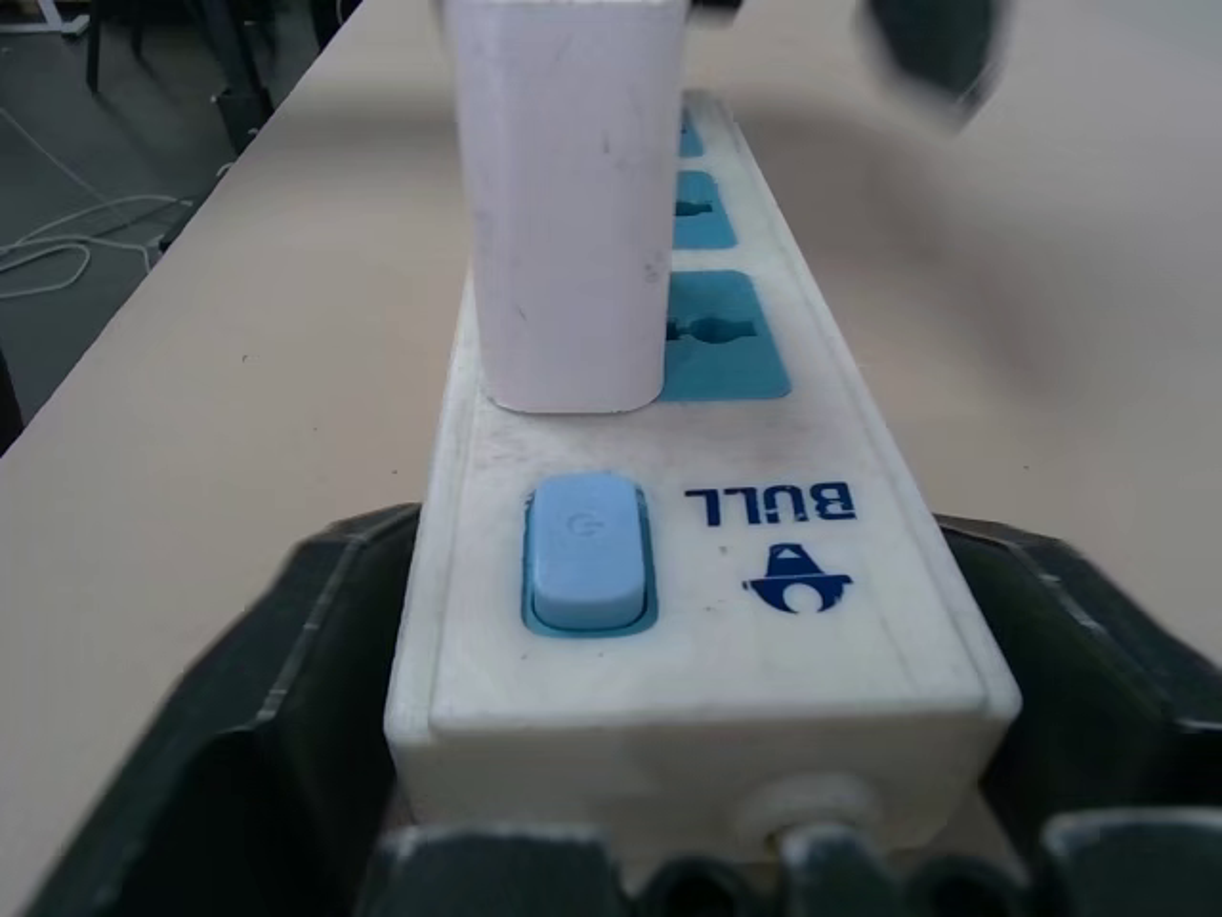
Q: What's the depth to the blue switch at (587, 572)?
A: 7.1 cm
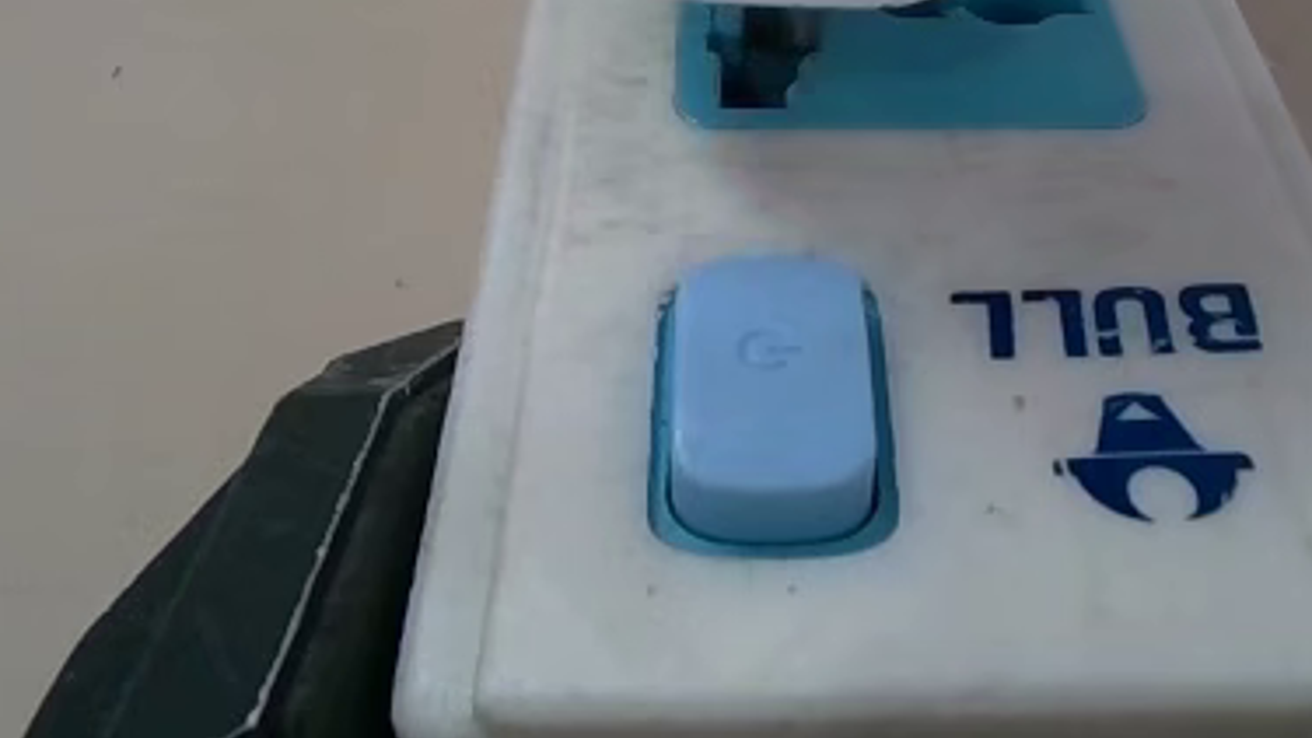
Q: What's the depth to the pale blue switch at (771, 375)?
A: 7.1 cm
